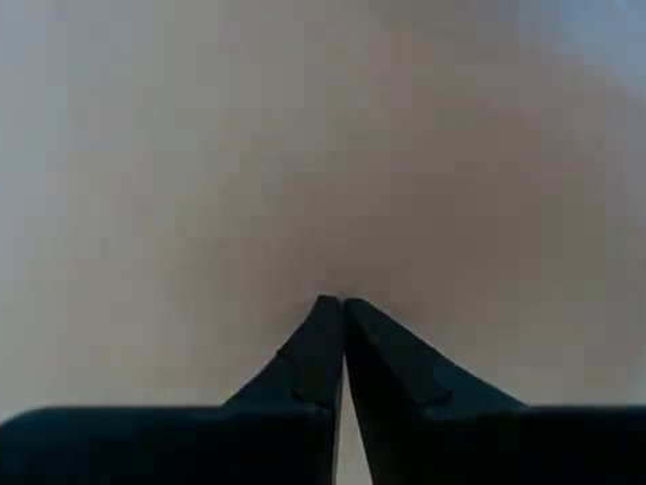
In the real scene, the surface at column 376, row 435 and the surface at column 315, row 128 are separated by 6.5 cm, point to point.
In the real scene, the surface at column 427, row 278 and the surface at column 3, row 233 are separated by 10.0 cm, point to point.
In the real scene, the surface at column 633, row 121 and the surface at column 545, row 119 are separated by 2.1 cm, point to point.
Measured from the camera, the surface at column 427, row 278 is 10.4 cm away.
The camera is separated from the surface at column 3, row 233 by 9.8 cm.
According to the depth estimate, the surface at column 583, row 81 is 10.0 cm from the camera.
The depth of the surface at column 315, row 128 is 9.9 cm.
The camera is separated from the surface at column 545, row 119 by 10.1 cm.
